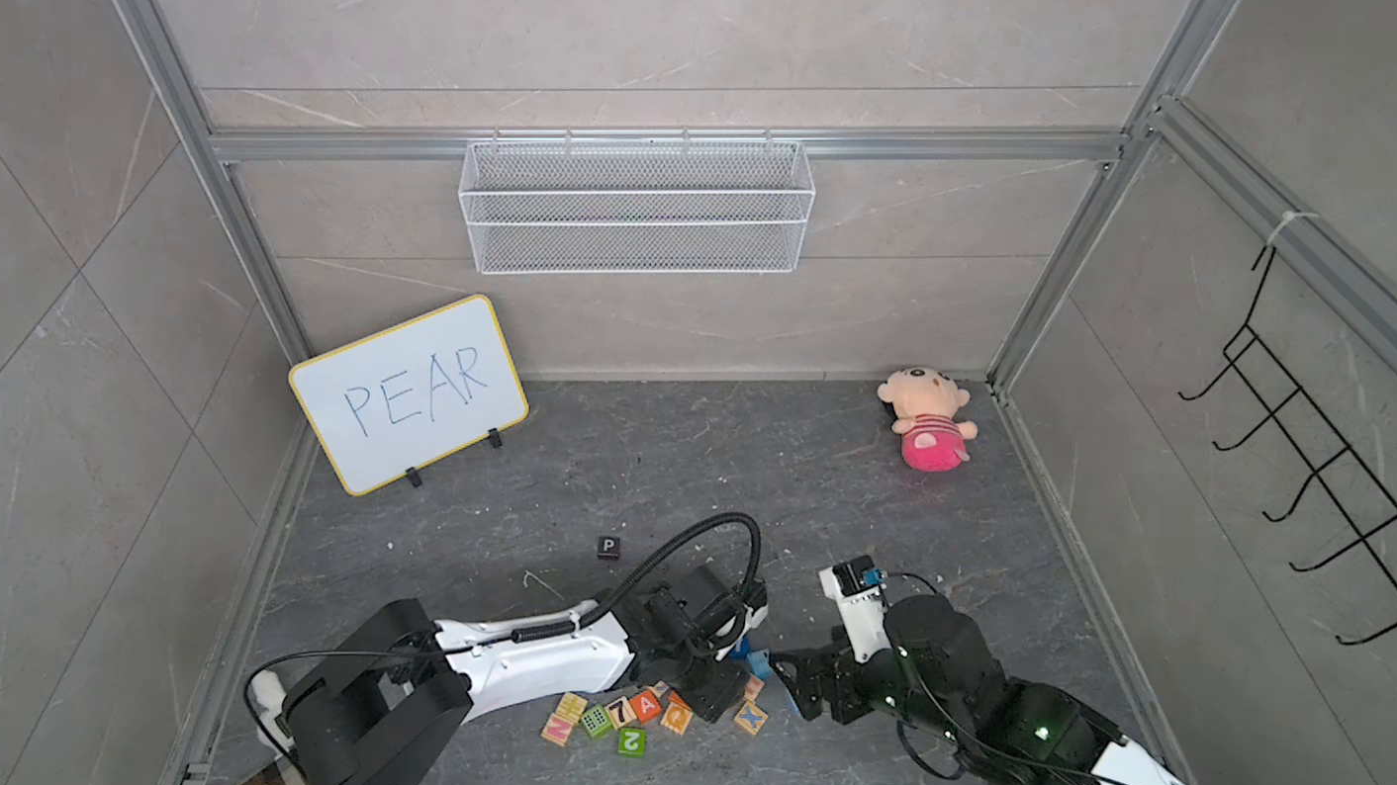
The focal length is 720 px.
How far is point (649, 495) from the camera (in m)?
1.085
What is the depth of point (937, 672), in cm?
57.5
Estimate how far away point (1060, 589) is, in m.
0.980
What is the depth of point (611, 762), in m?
0.838
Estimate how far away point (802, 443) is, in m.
1.154
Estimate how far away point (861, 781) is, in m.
0.830
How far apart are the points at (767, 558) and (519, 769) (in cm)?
43.0
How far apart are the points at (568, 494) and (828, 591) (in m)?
0.487
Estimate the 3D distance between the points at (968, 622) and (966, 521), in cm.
55.0
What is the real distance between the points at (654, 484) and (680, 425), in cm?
12.9
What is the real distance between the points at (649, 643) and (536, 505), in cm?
47.6
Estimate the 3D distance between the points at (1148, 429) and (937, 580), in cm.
33.9
